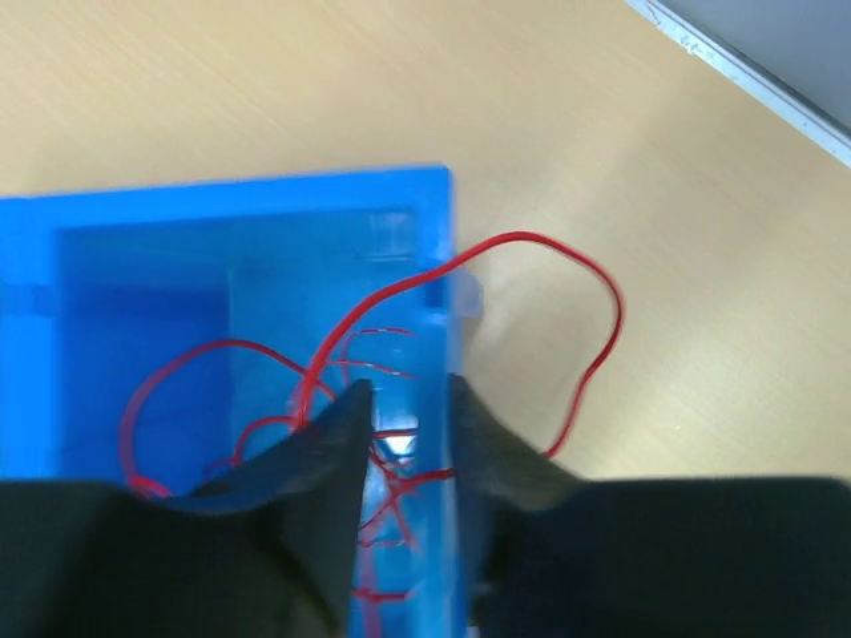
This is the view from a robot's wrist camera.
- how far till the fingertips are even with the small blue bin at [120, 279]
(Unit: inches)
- 2.6 inches
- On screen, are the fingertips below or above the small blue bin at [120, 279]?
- below
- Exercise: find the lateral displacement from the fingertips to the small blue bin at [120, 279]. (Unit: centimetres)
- left by 11.7 centimetres
